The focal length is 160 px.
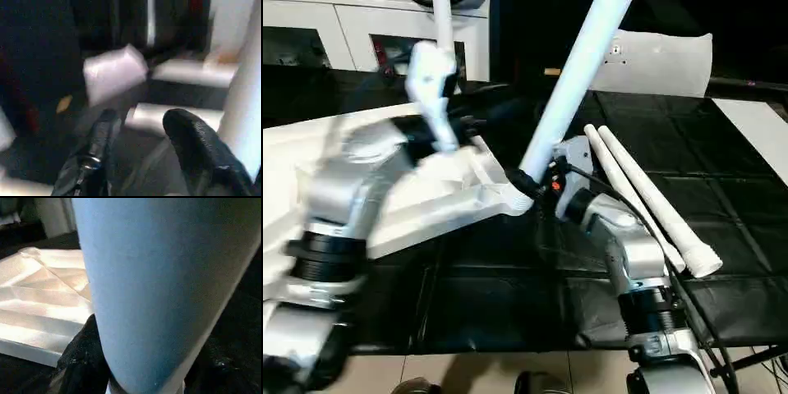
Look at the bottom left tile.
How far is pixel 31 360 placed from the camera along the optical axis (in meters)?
0.224

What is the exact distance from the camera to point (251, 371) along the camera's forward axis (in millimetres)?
205
